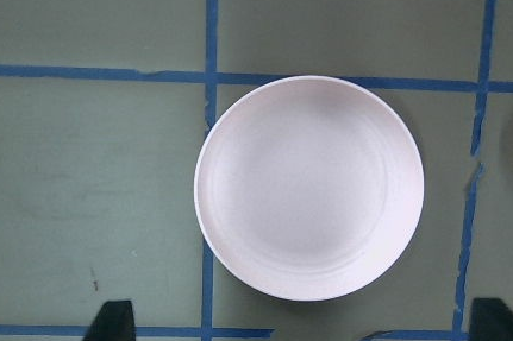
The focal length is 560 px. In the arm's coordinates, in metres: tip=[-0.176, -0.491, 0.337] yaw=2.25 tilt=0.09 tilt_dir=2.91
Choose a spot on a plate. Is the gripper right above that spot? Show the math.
Plate: at (307, 184)
Spot straight below the gripper: (256, 166)
Offset right in the image ≈ 0.046 m
Offset up in the image ≈ -0.018 m
Image right, in the arm's axes = (cos(yaw), sin(yaw)) = (cos(2.25), sin(2.25)) = (-0.628, 0.778)
Image up, in the arm's axes = (-sin(yaw), cos(yaw)) = (-0.778, -0.628)
Move = offset right × image right + offset up × image up = 0.046 × (-0.628, 0.778) + (-0.018) × (-0.778, -0.628) = (-0.015, 0.047) m
Goal = tip + move = (-0.176, -0.491) + (-0.015, 0.047) = (-0.191, -0.444) m
Distance to move = √((-0.015)² + 0.047²) = 0.049 m
Lined up (within 0.02 m)? 0.049 ≥ 0.02, so no
